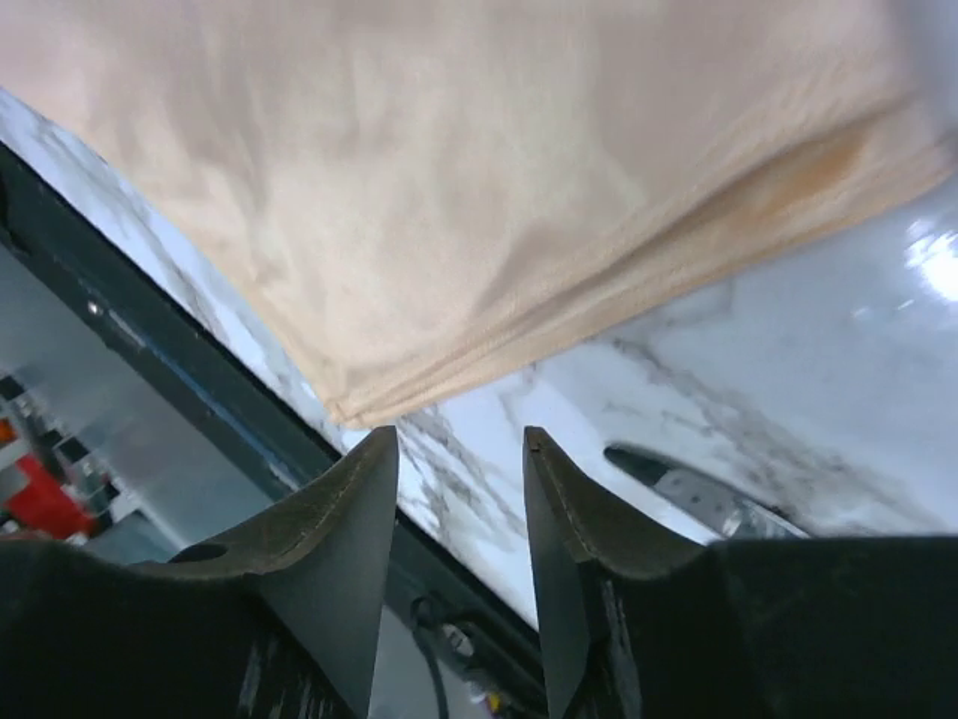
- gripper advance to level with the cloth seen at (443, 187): 3 inches
